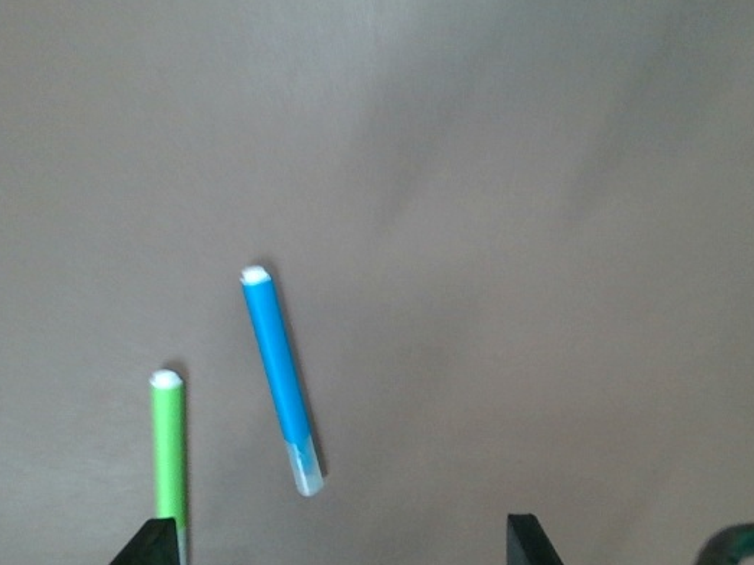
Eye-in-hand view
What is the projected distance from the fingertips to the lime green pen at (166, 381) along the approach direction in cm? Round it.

14

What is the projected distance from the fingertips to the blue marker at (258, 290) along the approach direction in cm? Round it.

13

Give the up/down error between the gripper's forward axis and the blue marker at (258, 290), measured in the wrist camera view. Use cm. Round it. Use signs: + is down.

-6

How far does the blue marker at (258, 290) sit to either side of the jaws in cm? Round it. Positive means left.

5

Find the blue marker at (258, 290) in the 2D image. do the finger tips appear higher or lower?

lower

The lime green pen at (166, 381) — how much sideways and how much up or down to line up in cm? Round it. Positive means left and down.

(10, -1)

